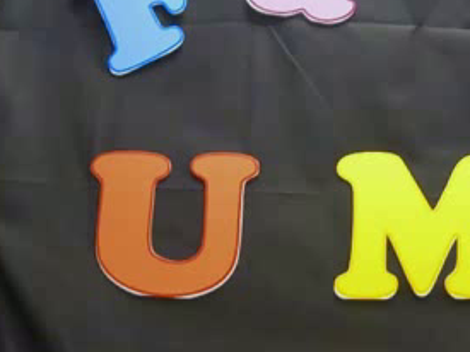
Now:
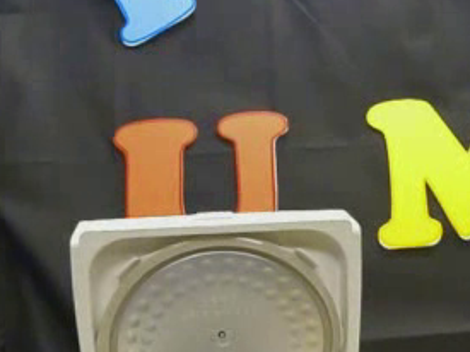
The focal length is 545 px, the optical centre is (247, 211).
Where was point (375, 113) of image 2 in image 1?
[345, 163]
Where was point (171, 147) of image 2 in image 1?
[145, 180]
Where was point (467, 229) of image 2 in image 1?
[423, 286]
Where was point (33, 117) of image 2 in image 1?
[17, 137]
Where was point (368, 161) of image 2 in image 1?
[333, 210]
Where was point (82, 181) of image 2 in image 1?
[58, 205]
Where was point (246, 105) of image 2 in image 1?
[221, 144]
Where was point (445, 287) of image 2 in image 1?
[395, 340]
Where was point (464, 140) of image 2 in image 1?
[430, 198]
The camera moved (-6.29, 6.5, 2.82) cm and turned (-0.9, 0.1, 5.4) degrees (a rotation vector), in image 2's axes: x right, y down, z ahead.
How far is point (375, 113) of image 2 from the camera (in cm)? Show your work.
Same point in image 1: (345, 163)
Lens distortion: too large to triangulate
Depth by eye ~ 90.7 cm
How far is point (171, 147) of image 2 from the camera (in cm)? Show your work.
Same point in image 1: (145, 180)
Lens distortion: too large to triangulate
Depth by eye ~ 94.5 cm
